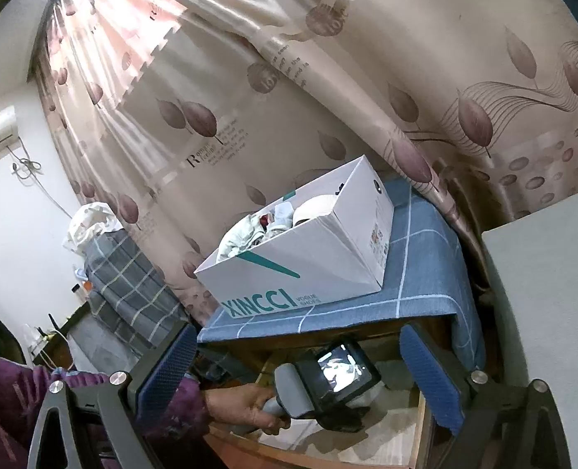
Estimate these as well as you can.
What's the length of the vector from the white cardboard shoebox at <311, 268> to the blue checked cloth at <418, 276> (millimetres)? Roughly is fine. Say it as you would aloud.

one hundred twenty-four millimetres

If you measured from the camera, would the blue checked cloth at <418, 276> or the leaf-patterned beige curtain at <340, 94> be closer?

the blue checked cloth

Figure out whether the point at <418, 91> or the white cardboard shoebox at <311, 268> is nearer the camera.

the white cardboard shoebox at <311, 268>

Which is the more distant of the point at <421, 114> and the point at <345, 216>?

the point at <421, 114>

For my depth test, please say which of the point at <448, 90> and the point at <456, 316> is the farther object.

the point at <448, 90>

